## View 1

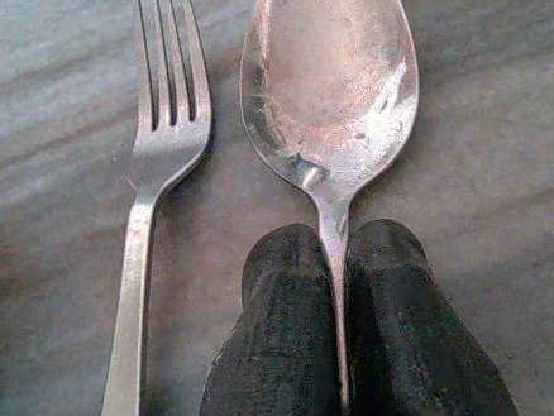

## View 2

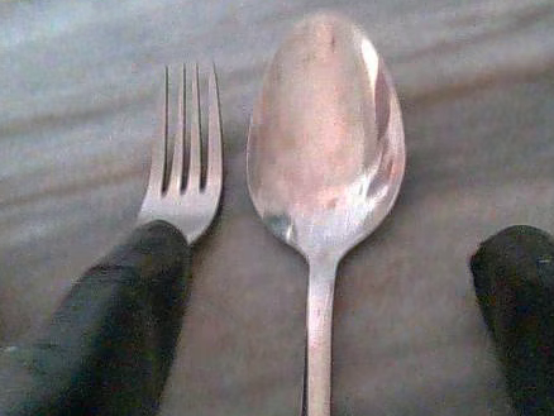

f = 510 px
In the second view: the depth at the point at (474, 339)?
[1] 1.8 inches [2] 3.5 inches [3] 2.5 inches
2
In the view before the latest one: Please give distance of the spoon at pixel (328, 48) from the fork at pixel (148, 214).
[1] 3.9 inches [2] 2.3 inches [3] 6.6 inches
2
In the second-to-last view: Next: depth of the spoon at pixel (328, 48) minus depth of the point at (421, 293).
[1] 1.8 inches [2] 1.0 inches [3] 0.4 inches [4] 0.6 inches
1
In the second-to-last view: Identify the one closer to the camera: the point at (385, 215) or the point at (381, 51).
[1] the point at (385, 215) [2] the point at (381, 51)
1
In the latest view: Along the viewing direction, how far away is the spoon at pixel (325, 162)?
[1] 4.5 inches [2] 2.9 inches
1
